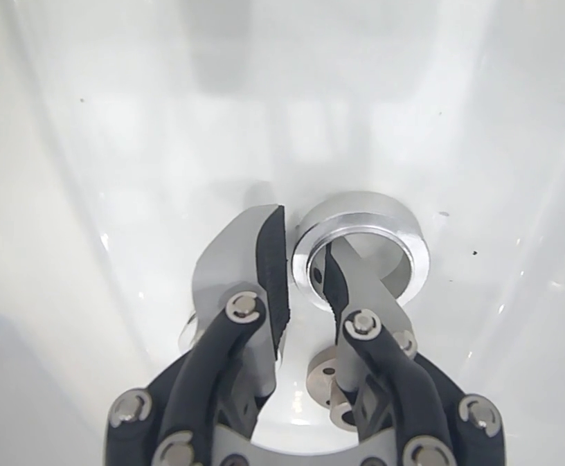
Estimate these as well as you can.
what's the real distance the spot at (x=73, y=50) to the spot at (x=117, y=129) 26 mm
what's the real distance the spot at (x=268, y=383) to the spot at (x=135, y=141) 92 mm
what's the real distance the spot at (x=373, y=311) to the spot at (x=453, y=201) 52 mm
